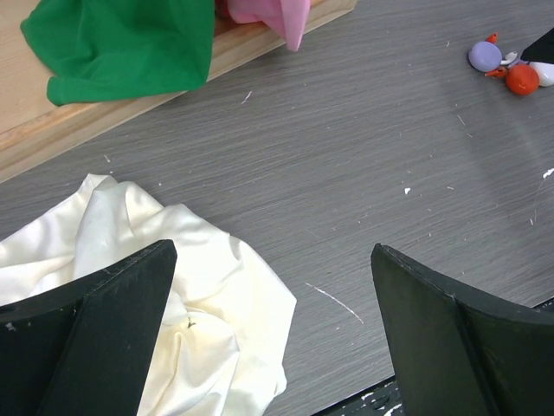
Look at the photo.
Q1. Determine the left-right offset of the cream cloth at pixel (212, 277) from the fingertips. I need it in cm. Round it. Don't use digits.
A1. left by six centimetres

Q2. Compute the distance along the gripper's forward axis from the finger tips to the cream cloth at pixel (212, 277). I need it in cm. Round it. Don't use digits.
A2. seven centimetres

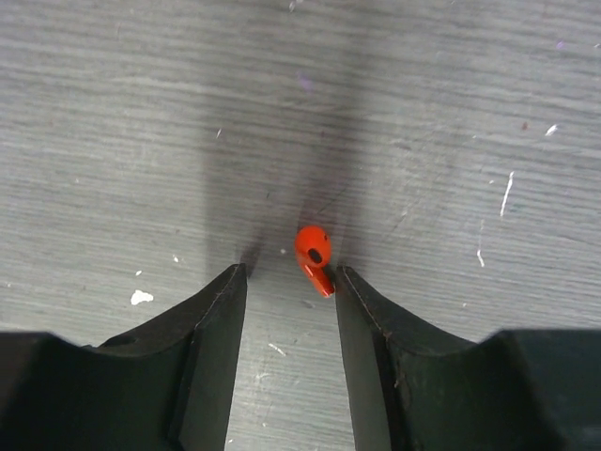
Q3. Determine the left-right offset of the tiny red-orange earbud at pixel (314, 253) from the fingertips. I need it in cm. Round it. Don't use digits.
A3. right by one centimetre

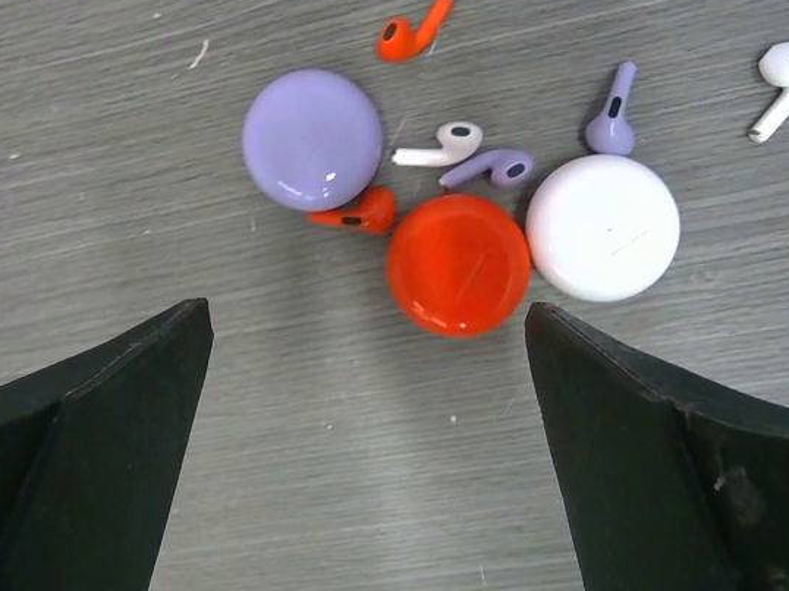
Q4. Determine the left-right offset of the red-orange round case at pixel (458, 264) from the fingertips. I need it in cm. Round it. Don't use digits.
A4. right by three centimetres

